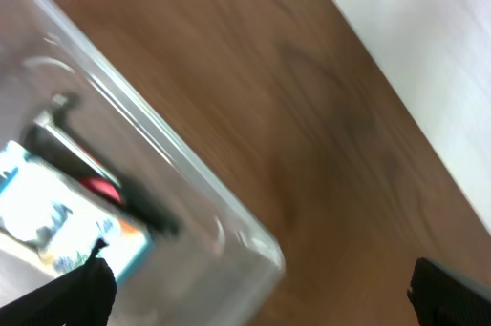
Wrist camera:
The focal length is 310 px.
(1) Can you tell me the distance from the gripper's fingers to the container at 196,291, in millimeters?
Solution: 295 millimeters
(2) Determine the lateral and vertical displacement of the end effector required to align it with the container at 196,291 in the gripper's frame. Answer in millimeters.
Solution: left 75 millimeters / down 207 millimeters
